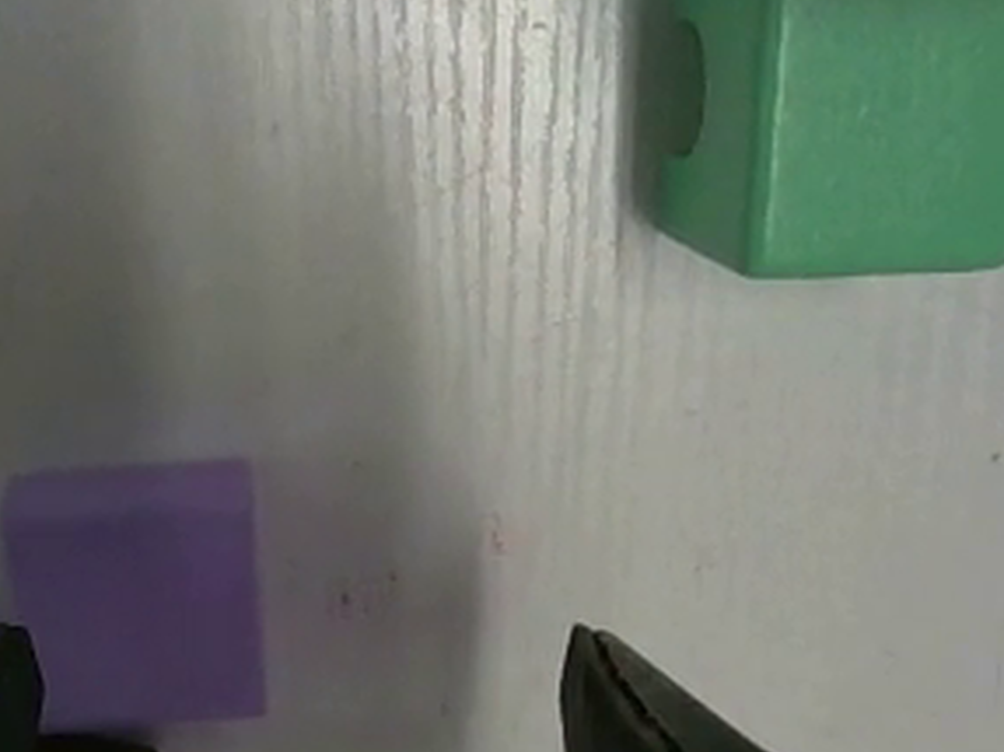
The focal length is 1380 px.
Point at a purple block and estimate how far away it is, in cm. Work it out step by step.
Position in the image: (131, 561)
Edge pixels: (125, 470), (140, 729)
Span in the image = √((140 − 125)² + (729 − 470)²) = 259 px
Physical span ≈ 3.1 cm
Distance from the camera = focal length × physical span / span in the image = 1380 × 3.1 / 259 = 16.5 cm
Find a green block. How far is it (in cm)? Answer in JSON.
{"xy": [869, 71], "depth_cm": 13.3}
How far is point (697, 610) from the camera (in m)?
0.185
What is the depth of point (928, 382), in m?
0.177
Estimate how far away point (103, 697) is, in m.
0.162
